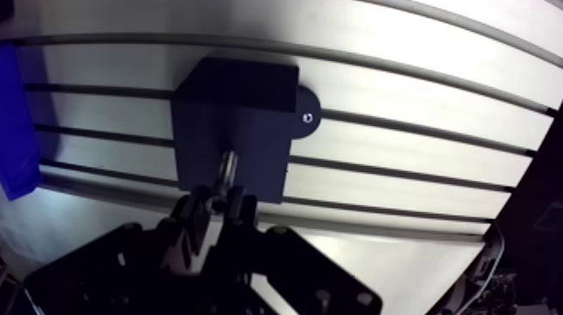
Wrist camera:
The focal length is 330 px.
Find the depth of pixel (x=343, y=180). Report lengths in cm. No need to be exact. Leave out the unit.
30
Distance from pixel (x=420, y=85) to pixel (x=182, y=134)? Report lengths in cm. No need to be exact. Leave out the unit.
18
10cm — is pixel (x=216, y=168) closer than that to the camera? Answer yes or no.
No.
